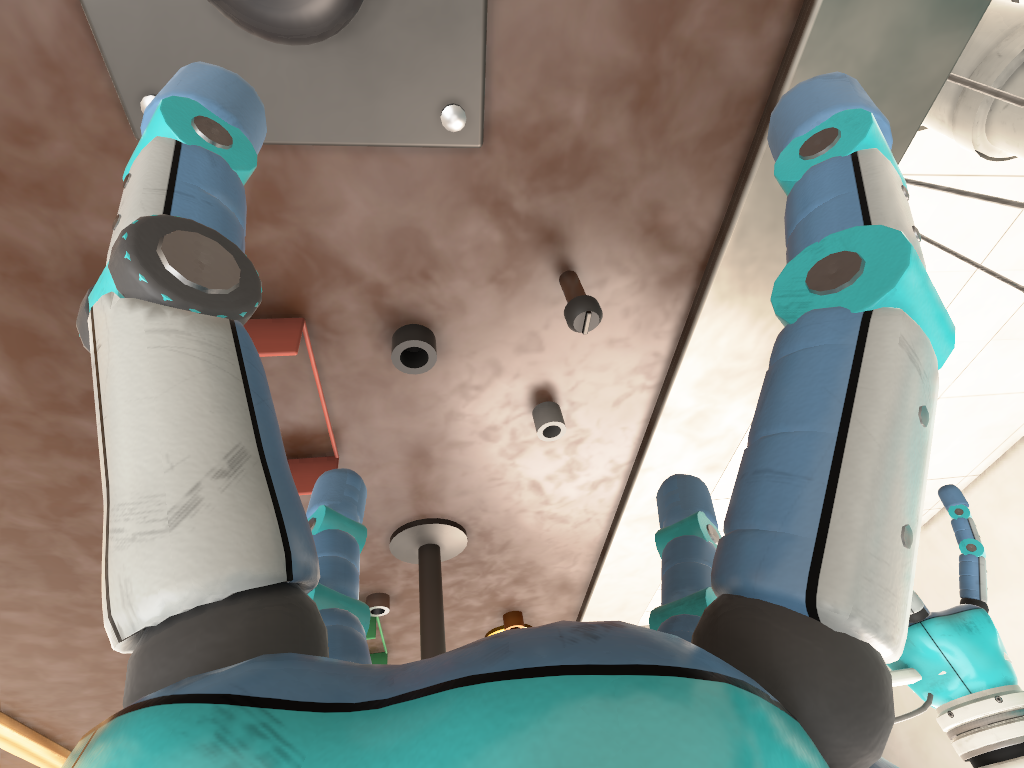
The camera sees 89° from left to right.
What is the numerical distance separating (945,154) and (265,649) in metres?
1.86

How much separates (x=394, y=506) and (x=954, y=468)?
301.7cm

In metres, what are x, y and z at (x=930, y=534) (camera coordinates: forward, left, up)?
(2.915, -2.339, -0.841)

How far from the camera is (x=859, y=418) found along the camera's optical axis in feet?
0.16

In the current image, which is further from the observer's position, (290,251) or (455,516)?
(455,516)

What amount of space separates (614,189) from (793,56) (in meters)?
0.13

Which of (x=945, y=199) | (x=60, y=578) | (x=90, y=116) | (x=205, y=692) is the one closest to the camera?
(x=205, y=692)

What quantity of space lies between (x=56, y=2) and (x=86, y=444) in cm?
36.4

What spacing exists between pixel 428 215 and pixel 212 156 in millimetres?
320

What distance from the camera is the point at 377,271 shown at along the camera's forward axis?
0.40 m

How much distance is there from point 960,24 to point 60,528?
88.4 centimetres

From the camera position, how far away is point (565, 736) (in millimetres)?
29

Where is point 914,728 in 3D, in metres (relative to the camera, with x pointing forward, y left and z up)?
(3.079, -2.377, -2.034)

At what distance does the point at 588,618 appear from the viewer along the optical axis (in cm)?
90.9

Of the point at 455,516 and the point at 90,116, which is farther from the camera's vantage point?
the point at 455,516

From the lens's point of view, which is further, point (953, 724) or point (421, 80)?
point (953, 724)

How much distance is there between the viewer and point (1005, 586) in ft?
8.34

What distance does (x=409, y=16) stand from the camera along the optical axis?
0.950 feet

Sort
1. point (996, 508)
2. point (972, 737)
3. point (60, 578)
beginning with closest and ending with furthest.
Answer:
point (972, 737) → point (60, 578) → point (996, 508)

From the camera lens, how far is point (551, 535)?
0.72 meters

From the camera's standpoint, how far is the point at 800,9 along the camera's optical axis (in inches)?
12.72

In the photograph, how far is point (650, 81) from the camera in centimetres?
33.9

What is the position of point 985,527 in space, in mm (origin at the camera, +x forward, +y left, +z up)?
(2621, -2379, -721)
